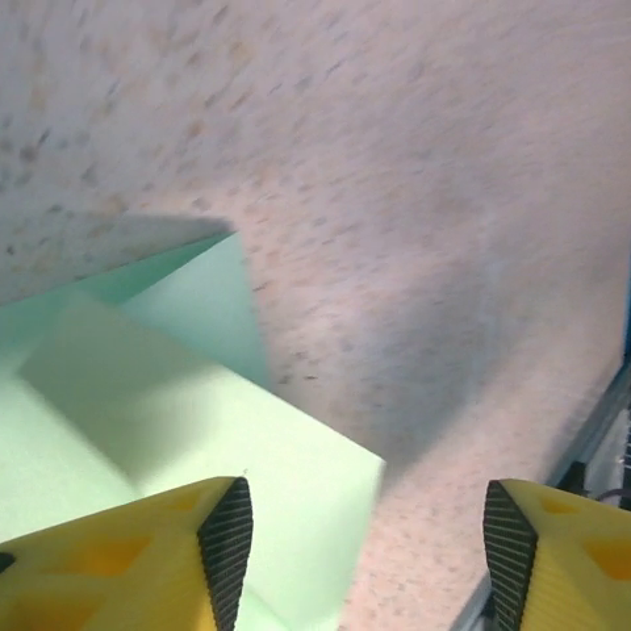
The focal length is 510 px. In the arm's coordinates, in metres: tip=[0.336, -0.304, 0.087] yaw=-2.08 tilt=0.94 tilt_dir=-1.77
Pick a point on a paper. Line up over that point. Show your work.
Paper: pixel (137, 395)
Spot straight below the gripper: (154, 406)
Error right in the picture: about -0.005 m
Error up in the picture: about 0.004 m
Picture right, in the arm's axes = (cos(yaw), sin(yaw)) = (cos(-2.08), sin(-2.08)) = (-0.487, -0.873)
Picture up, in the arm's axes = (-sin(yaw), cos(yaw)) = (0.873, -0.487)
Move = error right * picture right + error up * picture up = -0.005 * (-0.487, -0.873) + 0.004 * (0.873, -0.487) = (0.006, 0.002) m
New position = tip + move = (0.336, -0.304) + (0.006, 0.002) = (0.342, -0.302) m
Length of the move = sqrt(0.006^2 + 0.002^2) = 0.006 m
Already lined up (within 0.02 m)? 0.006 < 0.02, so yes
